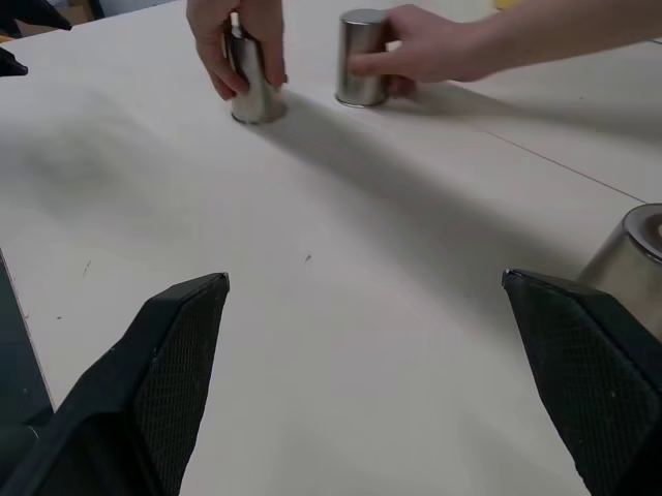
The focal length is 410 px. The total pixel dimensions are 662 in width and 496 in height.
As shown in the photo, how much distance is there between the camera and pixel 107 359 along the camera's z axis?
6.4 cm

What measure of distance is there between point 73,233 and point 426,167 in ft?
0.967

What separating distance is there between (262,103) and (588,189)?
0.307 metres

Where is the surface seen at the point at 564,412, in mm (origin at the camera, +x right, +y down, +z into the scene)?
(46, 32, 76)

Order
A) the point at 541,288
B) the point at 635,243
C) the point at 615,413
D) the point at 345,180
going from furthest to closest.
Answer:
the point at 345,180, the point at 635,243, the point at 541,288, the point at 615,413

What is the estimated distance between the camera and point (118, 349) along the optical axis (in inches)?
2.58

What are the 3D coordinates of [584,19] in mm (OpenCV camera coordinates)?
(192, -166, 295)

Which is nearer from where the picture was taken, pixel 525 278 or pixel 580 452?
pixel 580 452

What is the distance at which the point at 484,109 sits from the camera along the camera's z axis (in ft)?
1.412

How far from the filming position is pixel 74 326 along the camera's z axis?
0.259m

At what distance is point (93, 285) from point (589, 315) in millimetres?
293

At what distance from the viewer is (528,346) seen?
0.092 meters

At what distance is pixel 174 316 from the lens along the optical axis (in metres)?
0.072

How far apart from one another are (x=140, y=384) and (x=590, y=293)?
8.0cm

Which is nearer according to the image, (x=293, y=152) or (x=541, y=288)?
(x=541, y=288)

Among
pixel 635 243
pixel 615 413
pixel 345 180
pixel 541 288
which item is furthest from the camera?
pixel 345 180

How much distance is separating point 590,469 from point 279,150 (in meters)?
0.357

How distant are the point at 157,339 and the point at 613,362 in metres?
0.073

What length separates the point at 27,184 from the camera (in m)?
0.366

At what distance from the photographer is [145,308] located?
3.00 inches

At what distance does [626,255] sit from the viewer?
198mm

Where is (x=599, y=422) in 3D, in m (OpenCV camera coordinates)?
(0.046, 0.029, 0.066)

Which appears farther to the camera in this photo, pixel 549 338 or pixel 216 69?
pixel 216 69
